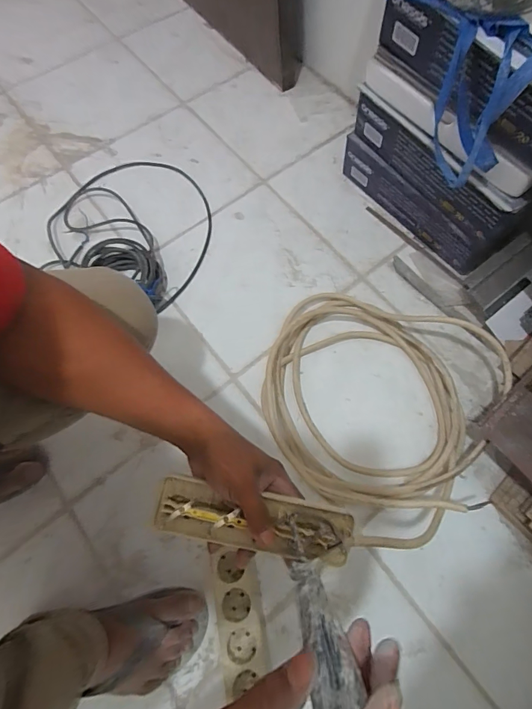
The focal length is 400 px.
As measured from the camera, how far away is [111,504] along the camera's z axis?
0.647 m

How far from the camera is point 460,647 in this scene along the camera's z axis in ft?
1.816

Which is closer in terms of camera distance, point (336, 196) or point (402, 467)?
point (402, 467)

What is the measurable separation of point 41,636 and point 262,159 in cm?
85.4

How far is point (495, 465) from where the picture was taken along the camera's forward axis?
1.997ft

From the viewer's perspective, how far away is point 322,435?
640mm

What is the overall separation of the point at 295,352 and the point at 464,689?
0.510 meters

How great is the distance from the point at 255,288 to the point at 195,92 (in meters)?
0.597

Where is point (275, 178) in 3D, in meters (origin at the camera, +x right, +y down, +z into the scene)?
(0.026, -0.382, 0.825)

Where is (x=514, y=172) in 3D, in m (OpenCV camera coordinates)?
(0.345, -0.255, 0.498)

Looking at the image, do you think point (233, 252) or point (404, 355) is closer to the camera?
point (404, 355)

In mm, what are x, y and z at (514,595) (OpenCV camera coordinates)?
(355, 335, 564)

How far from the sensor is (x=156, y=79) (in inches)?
38.44

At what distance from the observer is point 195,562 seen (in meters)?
0.610

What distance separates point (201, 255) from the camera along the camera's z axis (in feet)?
2.548

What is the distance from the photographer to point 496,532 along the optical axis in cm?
58.1

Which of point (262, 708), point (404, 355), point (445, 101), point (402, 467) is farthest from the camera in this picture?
point (404, 355)

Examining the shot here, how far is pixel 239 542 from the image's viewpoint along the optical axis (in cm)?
42.7

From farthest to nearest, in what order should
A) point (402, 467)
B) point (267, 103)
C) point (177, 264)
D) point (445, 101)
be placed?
point (267, 103) > point (177, 264) > point (402, 467) > point (445, 101)

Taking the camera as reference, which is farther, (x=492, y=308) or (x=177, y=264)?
(x=177, y=264)

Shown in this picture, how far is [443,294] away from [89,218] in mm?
707

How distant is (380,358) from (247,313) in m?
0.252

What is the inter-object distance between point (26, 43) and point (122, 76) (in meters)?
0.284
